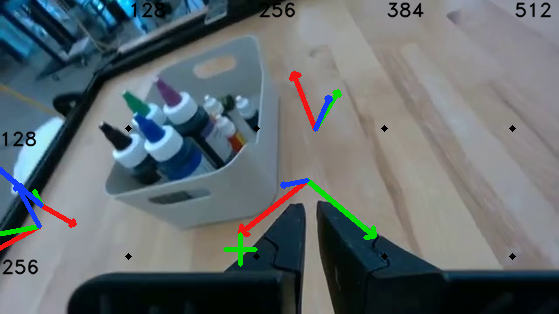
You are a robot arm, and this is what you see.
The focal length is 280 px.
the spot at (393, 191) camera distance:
23 centimetres
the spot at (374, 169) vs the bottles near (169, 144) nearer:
the bottles near (169, 144)
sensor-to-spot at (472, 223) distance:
19 centimetres
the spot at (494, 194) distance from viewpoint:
20 centimetres
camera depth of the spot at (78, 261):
32 centimetres
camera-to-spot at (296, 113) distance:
33 centimetres
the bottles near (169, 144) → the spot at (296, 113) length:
16 centimetres
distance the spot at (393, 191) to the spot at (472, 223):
6 centimetres
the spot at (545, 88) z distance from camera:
24 centimetres
